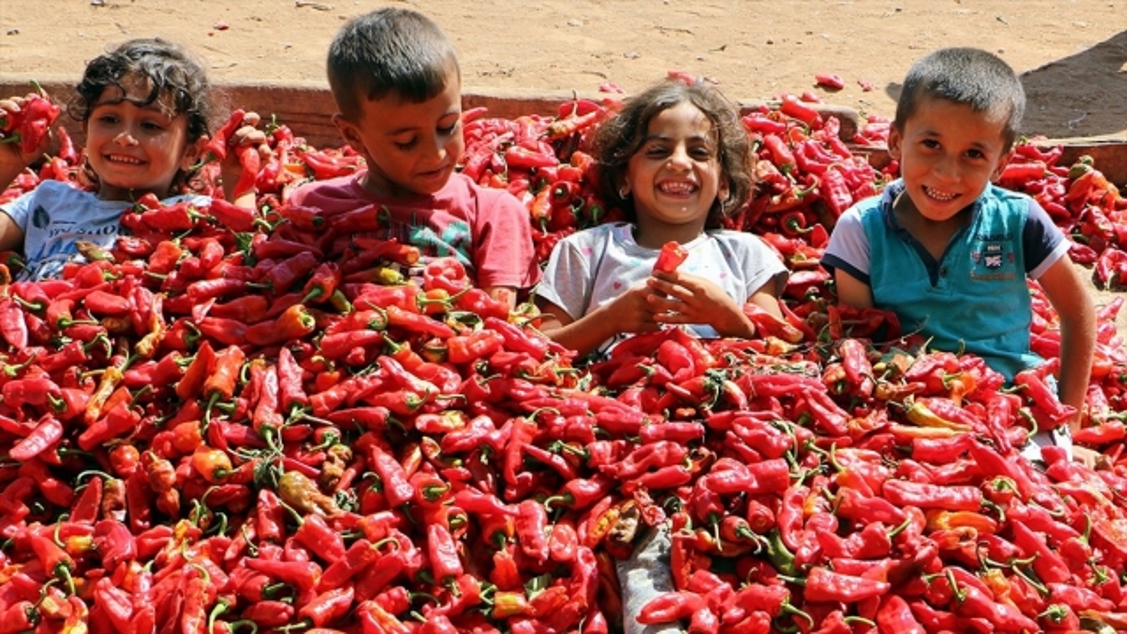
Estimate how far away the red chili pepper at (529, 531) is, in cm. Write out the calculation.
Edges: (534, 500), (539, 563)
Real size: about 17.8 cm
Size in pixels = sqrt((539 - 534)^2 + (563 - 500)^2) = 63 px
Focal length: about 1250 px
Distance from the camera = focal length * real size / size in pixels = 1250 * 17.8 / 63 = 353.2 cm
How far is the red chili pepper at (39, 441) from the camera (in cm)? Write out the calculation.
Edges: (15, 460), (59, 421)
Real size: about 17.9 cm
Size in pixels = sqrt((59 - 15)^2 + (460 - 421)^2) = 59 px
Distance from the camera = focal length * real size / size in pixels = 1250 * 17.9 / 59 = 379.2 cm
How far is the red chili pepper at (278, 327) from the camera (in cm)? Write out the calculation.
Edges: (250, 343), (312, 314)
Real size: about 21.9 cm
Size in pixels = sqrt((312 - 250)^2 + (343 - 314)^2) = 68 px
Distance from the camera = focal length * real size / size in pixels = 1250 * 21.9 / 68 = 402.6 cm
